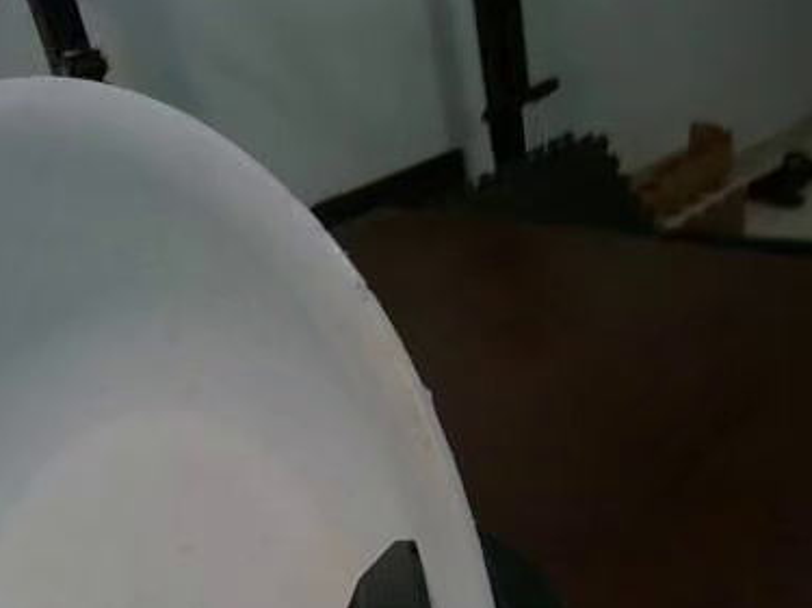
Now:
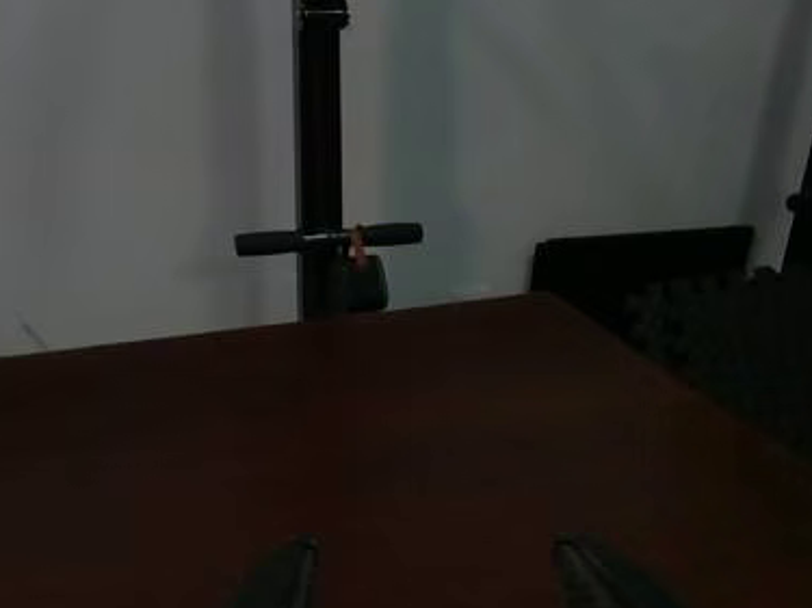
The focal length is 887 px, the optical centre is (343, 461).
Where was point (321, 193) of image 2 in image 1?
hidden
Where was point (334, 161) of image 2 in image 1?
hidden
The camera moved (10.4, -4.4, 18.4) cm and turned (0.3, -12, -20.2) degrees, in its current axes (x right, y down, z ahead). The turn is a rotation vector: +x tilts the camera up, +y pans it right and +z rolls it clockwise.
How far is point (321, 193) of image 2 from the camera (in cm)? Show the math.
Match in image 1: hidden, so can't triangulate
Estimated depth ≈ 114.8 cm
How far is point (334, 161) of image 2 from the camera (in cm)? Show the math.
Match in image 1: hidden, so can't triangulate
Estimated depth ≈ 113.2 cm
